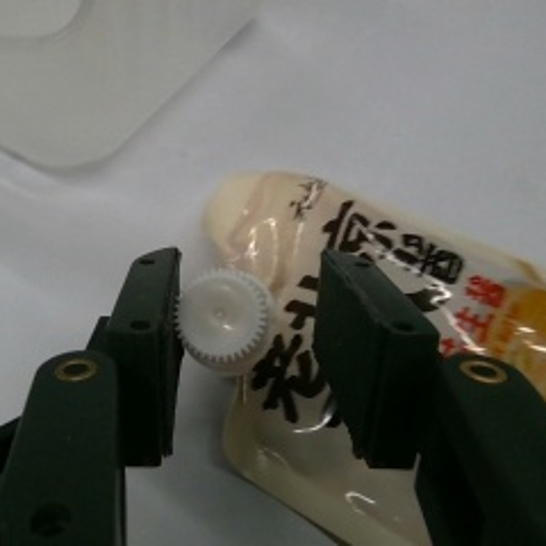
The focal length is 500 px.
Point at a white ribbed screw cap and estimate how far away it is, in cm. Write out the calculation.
Location: (221, 317)
Opposite edges: (214, 369), (232, 269)
Apparent size = sqrt((232 - 214)^2 + (369 - 269)^2) = 102 px
Physical size ≈ 2.0 cm
Distance = focal length * physical size / apparent size = 500 * 2.0 / 102 = 9.8 cm
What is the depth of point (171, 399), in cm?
8.2
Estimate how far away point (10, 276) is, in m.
0.140
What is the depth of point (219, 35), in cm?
18.6
